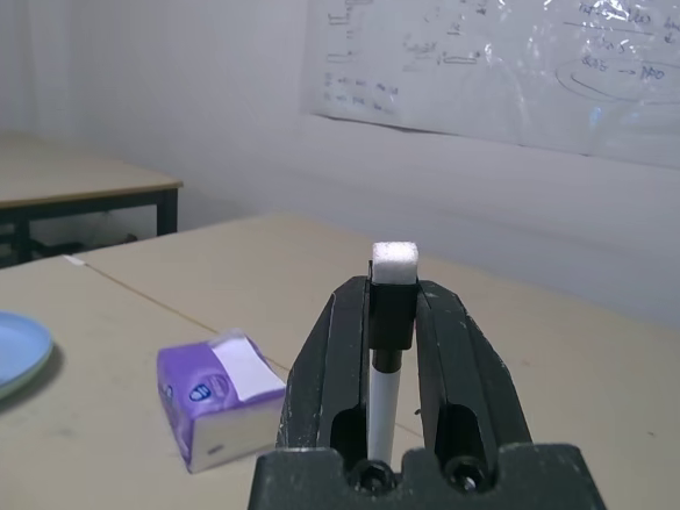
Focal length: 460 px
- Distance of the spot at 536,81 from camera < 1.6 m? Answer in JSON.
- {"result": true}
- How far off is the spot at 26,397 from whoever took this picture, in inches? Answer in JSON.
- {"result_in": 18.2}
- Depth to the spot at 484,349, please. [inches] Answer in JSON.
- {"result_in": 3.7}
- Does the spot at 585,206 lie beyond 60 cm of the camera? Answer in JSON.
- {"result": true}
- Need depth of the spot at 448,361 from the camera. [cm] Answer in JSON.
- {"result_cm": 8.9}
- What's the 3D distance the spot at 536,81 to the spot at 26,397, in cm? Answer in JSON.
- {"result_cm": 117.7}
